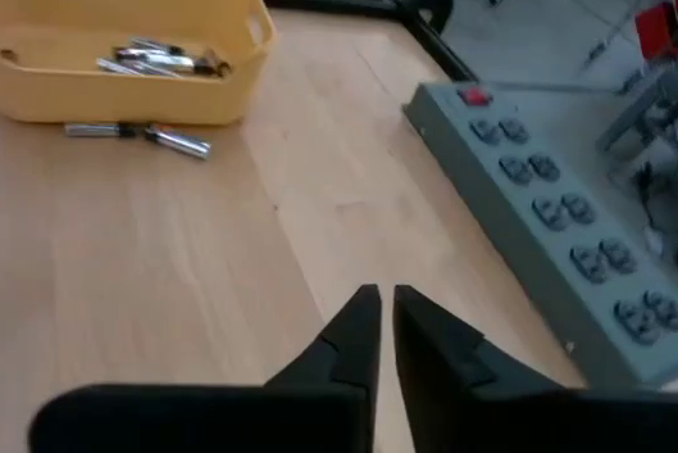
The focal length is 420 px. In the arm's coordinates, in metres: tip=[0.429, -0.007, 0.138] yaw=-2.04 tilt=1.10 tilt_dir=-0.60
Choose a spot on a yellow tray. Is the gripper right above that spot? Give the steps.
Yellow tray: at (127, 76)
Spot straight below the gripper: (296, 443)
Error right in the picture ≈ -0.138 m
Error up in the picture ≈ 0.192 m
Picture right, in the arm's axes = (cos(yaw), sin(yaw)) = (cos(-2.04), sin(-2.04)) = (-0.452, -0.892)
Picture up, in the arm's axes = (-sin(yaw), cos(yaw)) = (0.892, -0.452)
Move = error right * picture right + error up * picture up = -0.138 * (-0.452, -0.892) + 0.192 * (0.892, -0.452) = (0.234, 0.036) m
Target = tip + move = (0.429, -0.007) + (0.234, 0.036) = (0.663, 0.029) m
Length of the move = sqrt(0.234^2 + 0.036^2) = 0.237 m
Lined up (within 0.02 m)? 0.237 >= 0.02, so no
